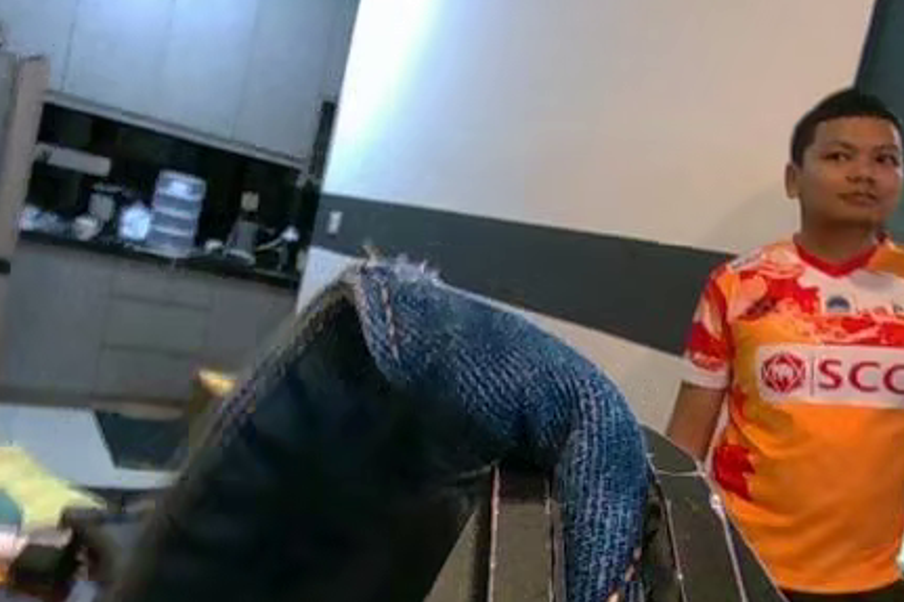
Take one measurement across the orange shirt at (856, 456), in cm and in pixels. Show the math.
Physical span ≈ 47.9 cm
Edges: (805, 253), (889, 582)
Apparent span = √((889 - 805)² + (582 - 253)²) = 340 px
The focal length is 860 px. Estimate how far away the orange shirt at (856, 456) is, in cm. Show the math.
Distance from the camera = focal length · physical span / apparent span = 860 · 47.9 / 340 = 121.2 cm
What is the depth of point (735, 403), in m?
1.25
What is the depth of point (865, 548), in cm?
118.3
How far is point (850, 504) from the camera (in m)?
1.17
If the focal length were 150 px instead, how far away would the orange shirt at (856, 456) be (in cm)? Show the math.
Distance from the camera = focal length · physical span / apparent span = 150 · 47.9 / 340 = 21.1 cm
